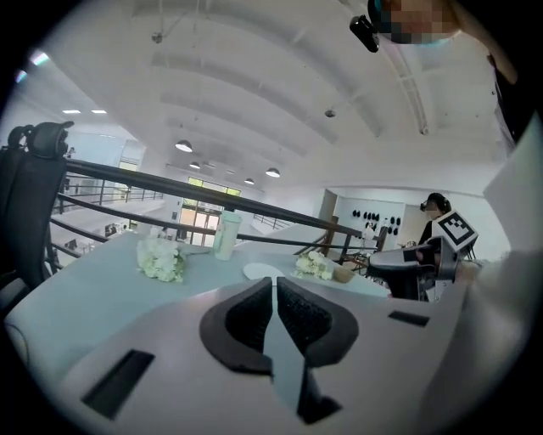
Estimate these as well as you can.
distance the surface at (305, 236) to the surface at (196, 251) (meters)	2.71
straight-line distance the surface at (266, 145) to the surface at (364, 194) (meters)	4.01
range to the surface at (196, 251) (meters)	0.45
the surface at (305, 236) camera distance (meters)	2.92
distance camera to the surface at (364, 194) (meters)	3.92
